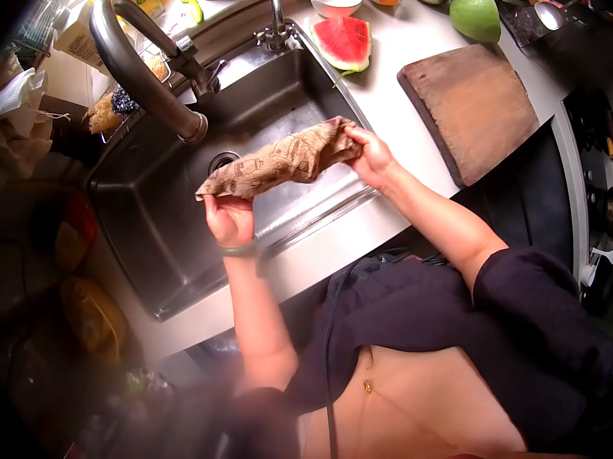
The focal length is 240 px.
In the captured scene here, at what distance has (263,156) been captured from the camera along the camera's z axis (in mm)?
330

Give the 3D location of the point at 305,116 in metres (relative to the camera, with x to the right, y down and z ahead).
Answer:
(-0.008, -0.321, 0.619)

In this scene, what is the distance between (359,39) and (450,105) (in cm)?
22.7

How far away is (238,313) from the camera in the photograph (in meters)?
0.36

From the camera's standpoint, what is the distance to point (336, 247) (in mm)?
459

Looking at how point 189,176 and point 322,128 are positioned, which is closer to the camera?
point 322,128

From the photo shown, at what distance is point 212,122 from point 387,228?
536mm

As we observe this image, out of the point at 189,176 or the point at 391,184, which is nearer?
the point at 391,184

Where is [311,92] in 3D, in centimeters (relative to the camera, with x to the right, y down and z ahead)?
(0.9, -37.4, 56.8)

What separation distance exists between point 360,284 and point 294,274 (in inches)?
5.24

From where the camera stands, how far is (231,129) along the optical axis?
2.089ft

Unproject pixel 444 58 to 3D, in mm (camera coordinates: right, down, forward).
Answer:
(295, -375, 347)

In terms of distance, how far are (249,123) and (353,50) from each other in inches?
16.27

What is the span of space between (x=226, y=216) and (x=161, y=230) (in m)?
0.46

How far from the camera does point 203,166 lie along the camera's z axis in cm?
65.0

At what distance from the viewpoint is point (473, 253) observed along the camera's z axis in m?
0.28

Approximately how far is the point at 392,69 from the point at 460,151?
0.729ft

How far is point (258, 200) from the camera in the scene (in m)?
0.66

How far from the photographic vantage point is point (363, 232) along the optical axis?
45.8cm

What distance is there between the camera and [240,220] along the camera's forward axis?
0.37 metres

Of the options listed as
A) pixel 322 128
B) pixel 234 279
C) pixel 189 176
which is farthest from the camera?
pixel 189 176

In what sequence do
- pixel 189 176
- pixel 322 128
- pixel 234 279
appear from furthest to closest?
pixel 189 176
pixel 234 279
pixel 322 128
